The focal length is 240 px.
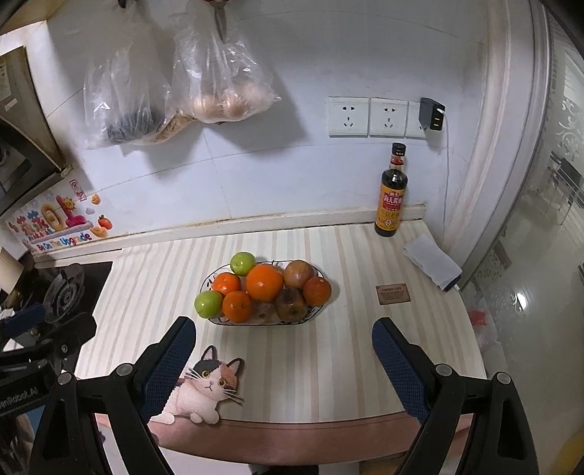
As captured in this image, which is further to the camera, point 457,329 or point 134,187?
point 134,187

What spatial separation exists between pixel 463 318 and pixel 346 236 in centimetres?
36.2

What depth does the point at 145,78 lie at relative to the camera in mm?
287

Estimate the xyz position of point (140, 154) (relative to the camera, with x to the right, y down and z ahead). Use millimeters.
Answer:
(-361, -209, 472)

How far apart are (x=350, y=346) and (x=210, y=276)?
34.2cm

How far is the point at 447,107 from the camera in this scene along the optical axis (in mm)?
405

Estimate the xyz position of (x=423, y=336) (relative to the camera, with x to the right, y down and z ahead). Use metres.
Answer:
(0.268, 0.193, 0.402)

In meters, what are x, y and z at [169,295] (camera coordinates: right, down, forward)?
(-0.304, 0.141, 0.530)

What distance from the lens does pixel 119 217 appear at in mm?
604

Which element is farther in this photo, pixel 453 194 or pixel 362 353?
pixel 453 194

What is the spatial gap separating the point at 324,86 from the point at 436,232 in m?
0.50

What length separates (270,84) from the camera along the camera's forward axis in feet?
1.10

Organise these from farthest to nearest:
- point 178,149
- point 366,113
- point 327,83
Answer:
point 178,149, point 366,113, point 327,83

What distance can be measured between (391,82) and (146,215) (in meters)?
0.71

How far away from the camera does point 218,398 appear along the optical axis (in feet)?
1.17

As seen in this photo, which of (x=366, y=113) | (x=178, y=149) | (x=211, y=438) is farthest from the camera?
(x=178, y=149)

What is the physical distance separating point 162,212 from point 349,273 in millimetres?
526

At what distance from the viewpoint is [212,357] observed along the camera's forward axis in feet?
1.36

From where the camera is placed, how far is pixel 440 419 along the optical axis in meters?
0.04

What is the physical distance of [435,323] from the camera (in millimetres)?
416

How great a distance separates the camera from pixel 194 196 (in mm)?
577

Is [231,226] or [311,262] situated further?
[231,226]

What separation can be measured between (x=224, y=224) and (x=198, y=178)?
15.0 centimetres
